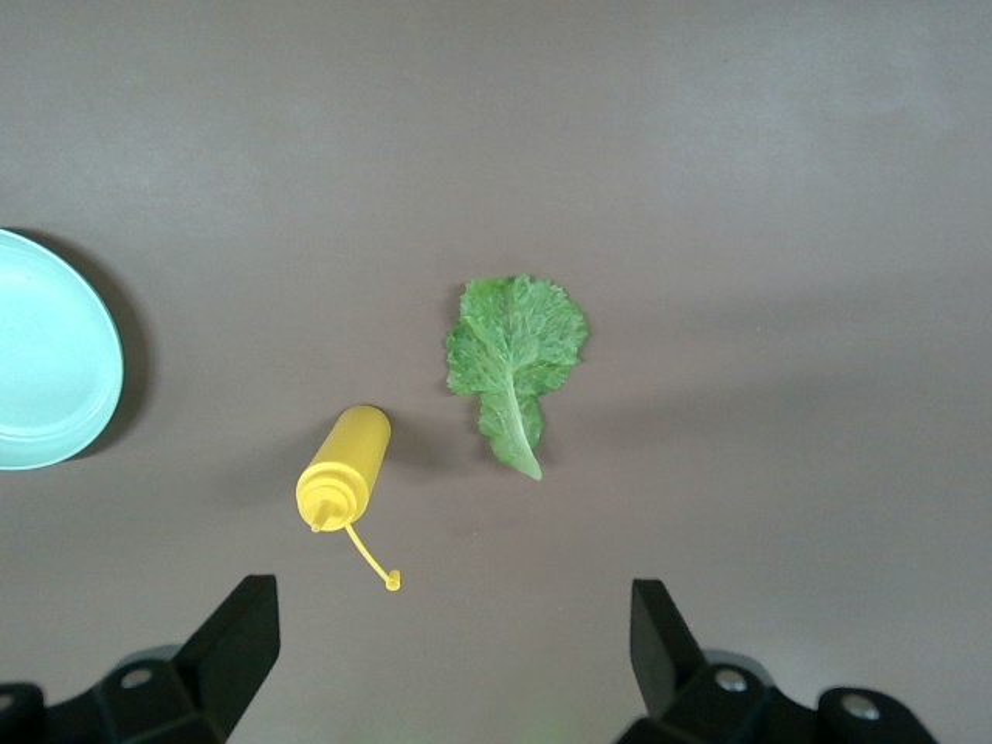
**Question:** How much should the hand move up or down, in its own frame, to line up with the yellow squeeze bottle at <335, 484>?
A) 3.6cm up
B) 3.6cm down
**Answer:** B) 3.6cm down

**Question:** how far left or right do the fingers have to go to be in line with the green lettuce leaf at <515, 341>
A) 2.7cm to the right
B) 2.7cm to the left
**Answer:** A) 2.7cm to the right

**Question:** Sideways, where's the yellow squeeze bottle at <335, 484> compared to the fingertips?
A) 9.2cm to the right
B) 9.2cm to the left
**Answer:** B) 9.2cm to the left

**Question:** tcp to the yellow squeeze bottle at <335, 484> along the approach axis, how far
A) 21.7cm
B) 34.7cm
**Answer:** A) 21.7cm

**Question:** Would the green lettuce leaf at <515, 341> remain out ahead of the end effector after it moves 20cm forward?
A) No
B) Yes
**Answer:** B) Yes

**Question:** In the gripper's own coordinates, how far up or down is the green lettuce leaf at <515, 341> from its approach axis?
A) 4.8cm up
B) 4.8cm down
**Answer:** A) 4.8cm up

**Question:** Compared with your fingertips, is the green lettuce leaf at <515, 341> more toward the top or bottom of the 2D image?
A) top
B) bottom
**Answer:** A) top

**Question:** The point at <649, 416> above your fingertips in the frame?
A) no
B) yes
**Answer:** B) yes

